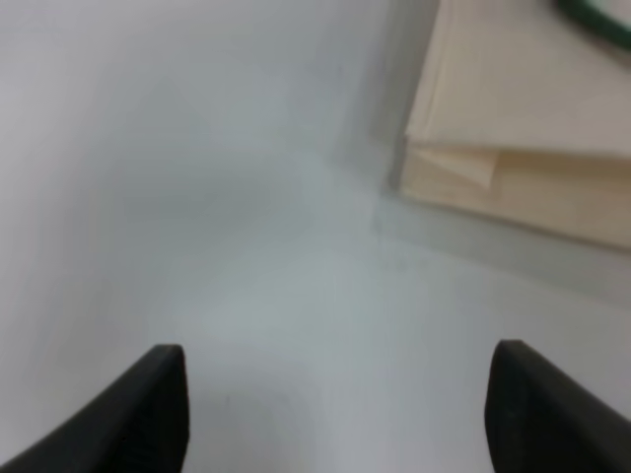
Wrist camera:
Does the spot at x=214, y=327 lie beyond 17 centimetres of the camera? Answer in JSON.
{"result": true}

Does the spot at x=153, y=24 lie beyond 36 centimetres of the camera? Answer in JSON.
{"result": true}

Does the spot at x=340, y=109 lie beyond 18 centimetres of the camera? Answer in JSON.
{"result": true}

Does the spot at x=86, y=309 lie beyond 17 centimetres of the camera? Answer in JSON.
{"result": true}

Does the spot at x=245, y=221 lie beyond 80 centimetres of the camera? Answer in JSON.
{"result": false}

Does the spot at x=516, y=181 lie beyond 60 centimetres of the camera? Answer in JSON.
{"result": false}

